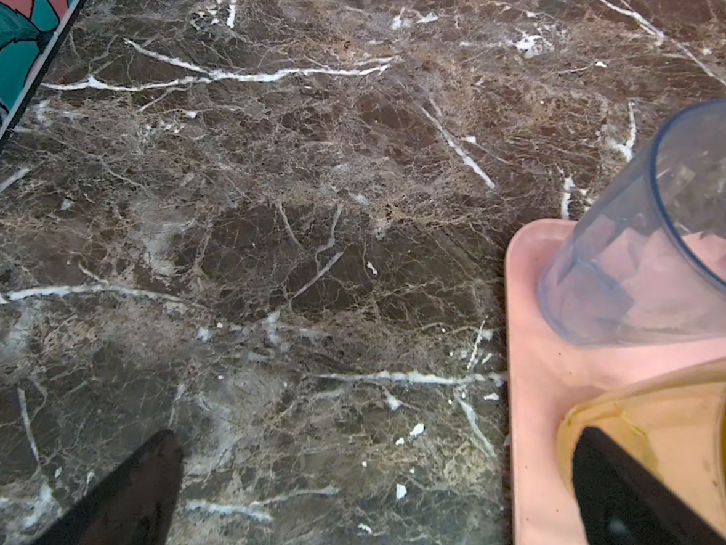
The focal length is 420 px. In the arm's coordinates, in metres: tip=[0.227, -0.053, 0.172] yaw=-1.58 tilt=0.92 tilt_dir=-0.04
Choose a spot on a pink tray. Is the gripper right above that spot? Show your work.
Pink tray: pixel (559, 375)
Where the gripper would land: (354, 439)
Error right in the image ≈ 0.126 m
Error up in the image ≈ 0.032 m
Image right, in the arm's axes = (cos(yaw), sin(yaw)) = (cos(-1.58), sin(-1.58)) = (-0.009, -1.000)
Image up, in the arm's axes = (-sin(yaw), cos(yaw)) = (1.000, -0.009)
Move = error right · image right + error up · image up = 0.126 · (-0.009, -1.000) + 0.032 · (1.000, -0.009) = (0.031, -0.126) m
Target = tip + move = (0.227, -0.053) + (0.031, -0.126) = (0.258, -0.179) m
Distance to move = √(0.031² + (-0.126)²) = 0.130 m
Lined up (within 0.02 m)? 0.130 ≥ 0.02, so no
